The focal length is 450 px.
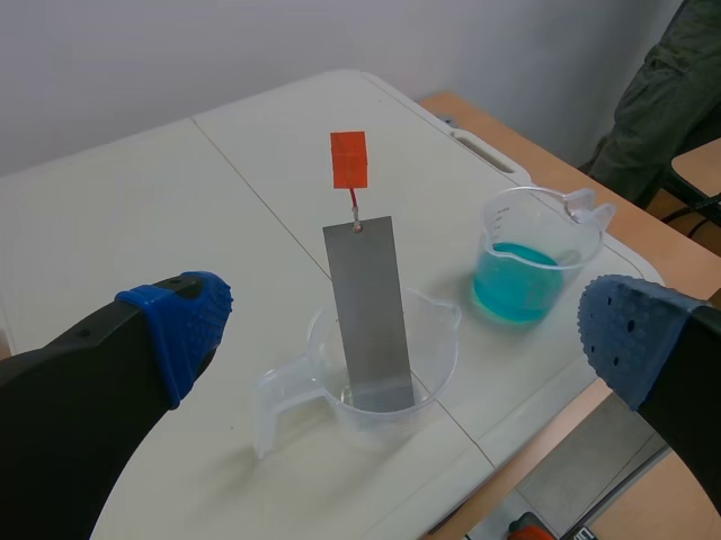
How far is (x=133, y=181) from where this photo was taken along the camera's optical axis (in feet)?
1.63

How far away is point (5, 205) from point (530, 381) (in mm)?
550

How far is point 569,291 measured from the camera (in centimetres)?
42.0

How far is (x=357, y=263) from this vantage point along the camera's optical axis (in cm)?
28.9

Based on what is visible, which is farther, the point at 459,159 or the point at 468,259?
the point at 459,159

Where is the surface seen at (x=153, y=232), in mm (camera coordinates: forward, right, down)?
(450, -215, -48)

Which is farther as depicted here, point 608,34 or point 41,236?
point 608,34

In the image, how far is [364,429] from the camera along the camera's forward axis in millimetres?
329

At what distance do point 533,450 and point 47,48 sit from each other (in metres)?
0.70

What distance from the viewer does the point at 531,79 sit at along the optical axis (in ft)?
3.91

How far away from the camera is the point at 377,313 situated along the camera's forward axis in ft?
0.99

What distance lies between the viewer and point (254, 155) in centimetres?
53.7

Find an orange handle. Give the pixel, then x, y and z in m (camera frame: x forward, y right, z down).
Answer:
(349, 162), at (0.270, -0.009, -0.071)

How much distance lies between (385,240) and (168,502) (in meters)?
0.23

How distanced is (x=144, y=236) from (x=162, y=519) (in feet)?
0.89

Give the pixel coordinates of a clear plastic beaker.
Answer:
(432, 351)

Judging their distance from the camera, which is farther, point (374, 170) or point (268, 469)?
point (374, 170)

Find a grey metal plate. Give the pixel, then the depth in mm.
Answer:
(367, 309), 300 mm

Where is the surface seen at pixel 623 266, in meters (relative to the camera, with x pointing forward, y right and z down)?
(0.444, 0.262, -0.013)

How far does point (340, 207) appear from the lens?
0.48 metres
